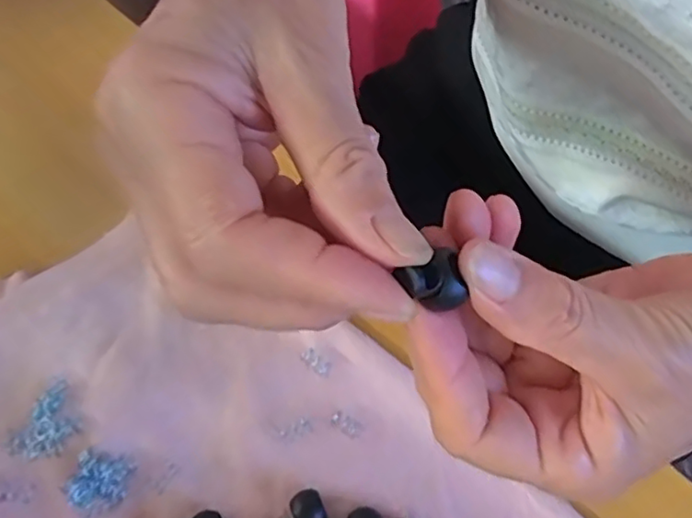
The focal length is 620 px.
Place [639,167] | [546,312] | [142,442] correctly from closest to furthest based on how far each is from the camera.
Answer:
[546,312]
[142,442]
[639,167]

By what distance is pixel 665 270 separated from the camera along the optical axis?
202mm

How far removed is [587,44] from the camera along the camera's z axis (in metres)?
0.27

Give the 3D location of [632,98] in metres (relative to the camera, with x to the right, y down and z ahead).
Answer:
(0.134, -0.075, 0.276)

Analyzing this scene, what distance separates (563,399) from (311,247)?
0.09 metres

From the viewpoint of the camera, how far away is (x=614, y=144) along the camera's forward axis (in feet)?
1.03

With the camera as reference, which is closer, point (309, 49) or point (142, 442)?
point (309, 49)

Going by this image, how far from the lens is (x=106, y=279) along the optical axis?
0.934 ft

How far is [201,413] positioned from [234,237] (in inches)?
6.01

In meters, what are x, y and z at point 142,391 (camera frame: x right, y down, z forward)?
(-0.084, 0.054, 0.272)

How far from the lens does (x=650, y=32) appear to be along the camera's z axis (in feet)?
0.79

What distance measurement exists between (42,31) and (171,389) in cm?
26.7

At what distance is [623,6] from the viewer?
242 mm

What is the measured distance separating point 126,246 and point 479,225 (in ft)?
0.60

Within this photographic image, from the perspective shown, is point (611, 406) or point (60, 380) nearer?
point (611, 406)

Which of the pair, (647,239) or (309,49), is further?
(647,239)

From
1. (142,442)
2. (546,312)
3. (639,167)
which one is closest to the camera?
(546,312)

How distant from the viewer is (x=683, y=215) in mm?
304

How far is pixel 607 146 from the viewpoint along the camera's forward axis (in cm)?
31.7

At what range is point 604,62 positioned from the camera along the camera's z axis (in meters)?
0.27

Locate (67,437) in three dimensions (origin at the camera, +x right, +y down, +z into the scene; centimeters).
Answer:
(-11.0, 7.1, 26.7)

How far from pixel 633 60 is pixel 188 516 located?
267 millimetres
